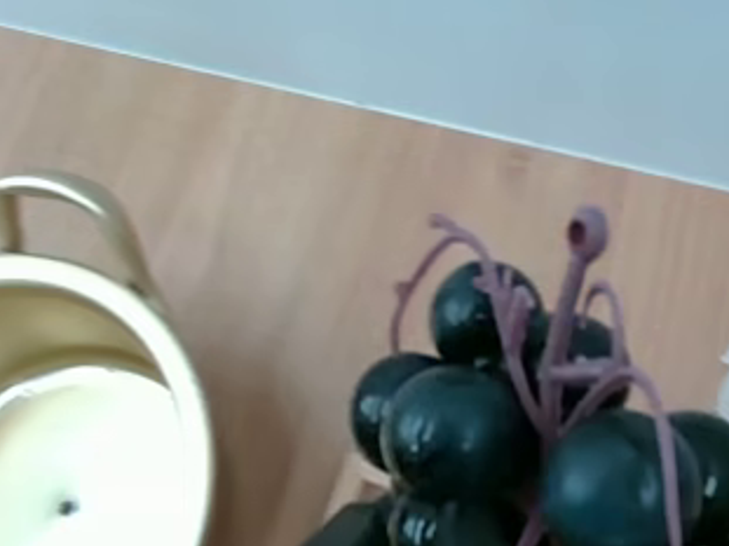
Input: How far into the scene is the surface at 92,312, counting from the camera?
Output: ~13.5in
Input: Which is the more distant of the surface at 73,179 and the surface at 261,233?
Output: the surface at 261,233
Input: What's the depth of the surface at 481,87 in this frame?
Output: ~14.2in
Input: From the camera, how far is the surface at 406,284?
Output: ~14.6in
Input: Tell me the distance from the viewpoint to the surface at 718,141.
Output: ~13.0in
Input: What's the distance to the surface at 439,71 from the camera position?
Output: ~14.3in
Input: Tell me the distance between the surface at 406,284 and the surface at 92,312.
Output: ~4.6in
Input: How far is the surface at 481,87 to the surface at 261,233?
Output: ~4.5in
